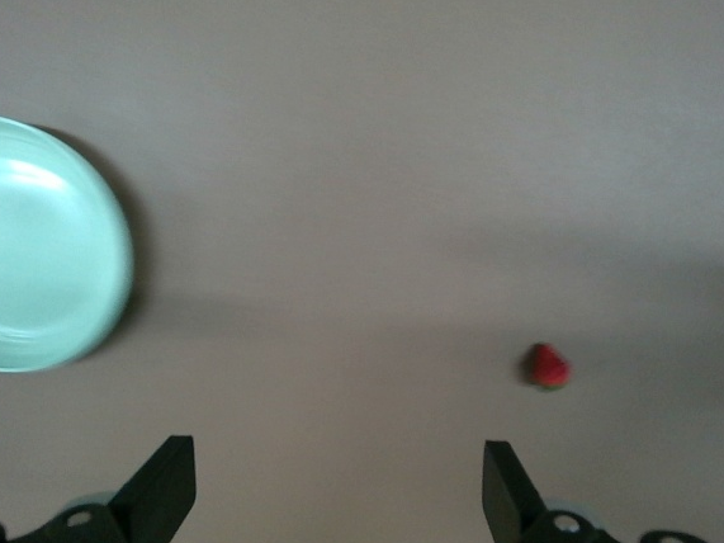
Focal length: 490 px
[request] I'm about to grab the red strawberry. How wide is it? Tell me briefly.
[reply] About 3.0 cm, judging by the image.
[request] Say the depth of the red strawberry. Tell me briefly.
[reply] Roughly 40.8 cm.
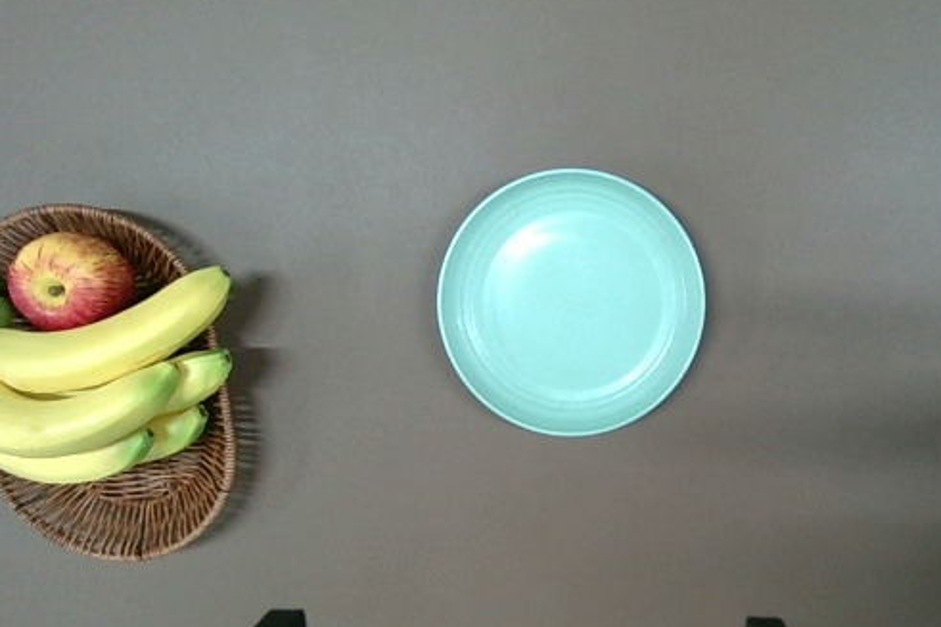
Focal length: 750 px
[request] I'm about to grab the mint-green plate. How wide is it? Tell me briefly.
[reply] About 19.9 cm, judging by the image.
[request] Say the depth of the brown wicker basket. Tell me briefly.
[reply] Roughly 60.3 cm.
